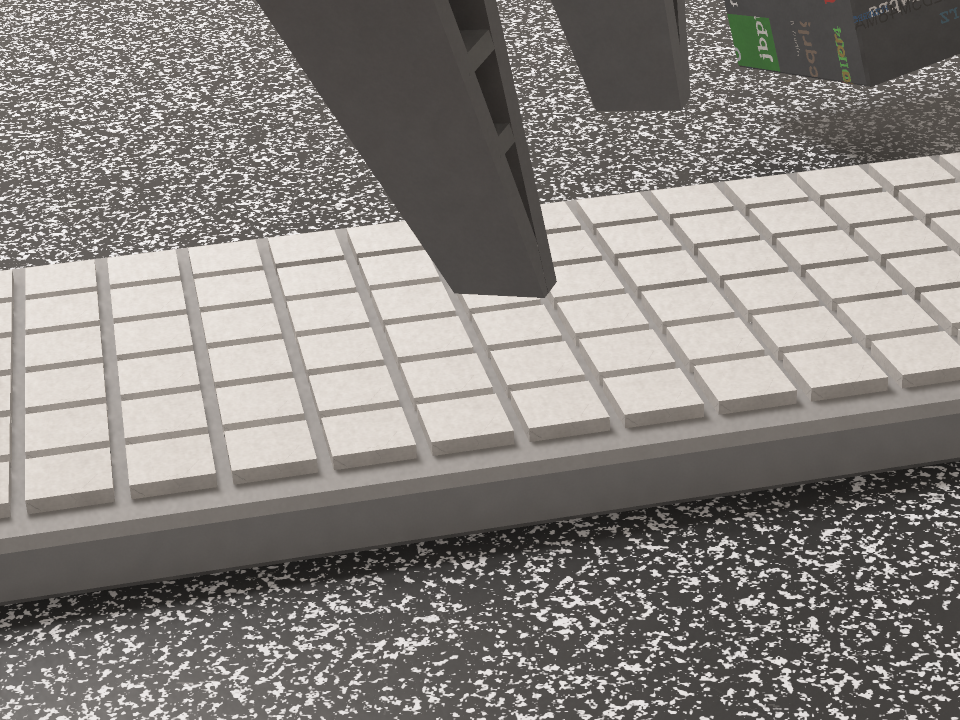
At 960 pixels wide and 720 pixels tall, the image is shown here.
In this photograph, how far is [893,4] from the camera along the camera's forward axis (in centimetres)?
50.3

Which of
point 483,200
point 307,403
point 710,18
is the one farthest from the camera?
point 710,18

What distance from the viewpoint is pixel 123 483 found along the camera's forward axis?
0.365 m

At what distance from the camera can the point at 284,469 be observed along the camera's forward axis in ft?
1.194

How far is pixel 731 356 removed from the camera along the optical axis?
1.299 ft

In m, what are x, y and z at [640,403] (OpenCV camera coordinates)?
(0.031, 0.008, 0.378)

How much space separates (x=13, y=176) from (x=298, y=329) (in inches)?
6.97

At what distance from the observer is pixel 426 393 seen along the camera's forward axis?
386 millimetres

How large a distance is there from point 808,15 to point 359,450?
8.64 inches

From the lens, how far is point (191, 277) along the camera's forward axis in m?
0.451

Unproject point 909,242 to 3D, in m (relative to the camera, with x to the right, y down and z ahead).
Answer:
(0.098, -0.027, 0.442)

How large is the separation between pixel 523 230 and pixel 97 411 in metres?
0.171

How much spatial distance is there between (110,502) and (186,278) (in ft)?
0.335

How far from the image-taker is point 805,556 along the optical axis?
1.172 ft

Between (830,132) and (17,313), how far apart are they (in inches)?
9.63

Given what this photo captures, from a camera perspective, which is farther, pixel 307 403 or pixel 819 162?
pixel 819 162

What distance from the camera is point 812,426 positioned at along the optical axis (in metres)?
0.374

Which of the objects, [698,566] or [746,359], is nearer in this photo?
[698,566]

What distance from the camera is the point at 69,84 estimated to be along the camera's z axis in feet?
2.075

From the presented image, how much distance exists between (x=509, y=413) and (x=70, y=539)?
0.089 m

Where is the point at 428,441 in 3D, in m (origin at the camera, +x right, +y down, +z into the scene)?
(-0.010, 0.016, 0.372)

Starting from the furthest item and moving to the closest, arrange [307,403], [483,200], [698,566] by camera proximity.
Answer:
[307,403] → [698,566] → [483,200]
